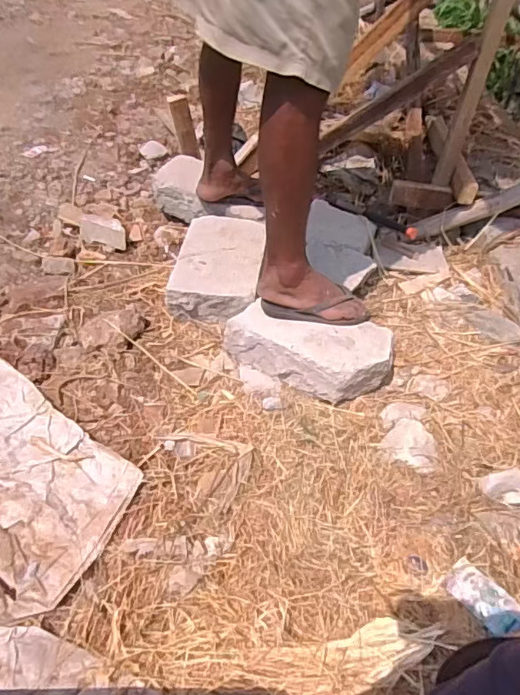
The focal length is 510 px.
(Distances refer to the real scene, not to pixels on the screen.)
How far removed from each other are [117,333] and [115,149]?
1141 millimetres

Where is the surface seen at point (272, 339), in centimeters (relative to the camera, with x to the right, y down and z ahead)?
(2.5, -1.6, 103.5)

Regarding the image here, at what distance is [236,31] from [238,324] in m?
0.52

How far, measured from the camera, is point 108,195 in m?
1.68

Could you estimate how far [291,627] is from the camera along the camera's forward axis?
0.69 meters

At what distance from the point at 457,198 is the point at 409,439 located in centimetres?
86.3

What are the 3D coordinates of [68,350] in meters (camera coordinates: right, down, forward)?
(-0.414, 0.007, 1.105)

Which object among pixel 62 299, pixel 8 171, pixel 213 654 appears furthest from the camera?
pixel 8 171

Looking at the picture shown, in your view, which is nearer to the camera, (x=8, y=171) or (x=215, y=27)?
(x=215, y=27)

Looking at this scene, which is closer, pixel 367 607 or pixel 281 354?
pixel 367 607

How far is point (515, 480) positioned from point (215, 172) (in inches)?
38.83

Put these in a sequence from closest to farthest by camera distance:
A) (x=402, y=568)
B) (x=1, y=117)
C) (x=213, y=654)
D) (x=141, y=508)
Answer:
(x=213, y=654) < (x=402, y=568) < (x=141, y=508) < (x=1, y=117)

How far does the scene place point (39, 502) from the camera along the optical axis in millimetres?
828

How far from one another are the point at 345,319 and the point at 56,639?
2.458ft

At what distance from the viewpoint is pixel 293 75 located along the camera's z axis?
78.4 cm

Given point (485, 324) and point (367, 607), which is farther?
point (485, 324)

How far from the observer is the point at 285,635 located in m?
0.68

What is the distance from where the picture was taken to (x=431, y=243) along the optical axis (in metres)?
1.54

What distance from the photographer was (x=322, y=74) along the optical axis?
0.79m

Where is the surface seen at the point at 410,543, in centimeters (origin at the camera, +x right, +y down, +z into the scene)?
(22.8, 29.7, 78.8)

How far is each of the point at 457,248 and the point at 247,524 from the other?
107.0cm

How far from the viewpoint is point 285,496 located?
33.54 inches

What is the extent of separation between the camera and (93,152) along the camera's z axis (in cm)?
193.2
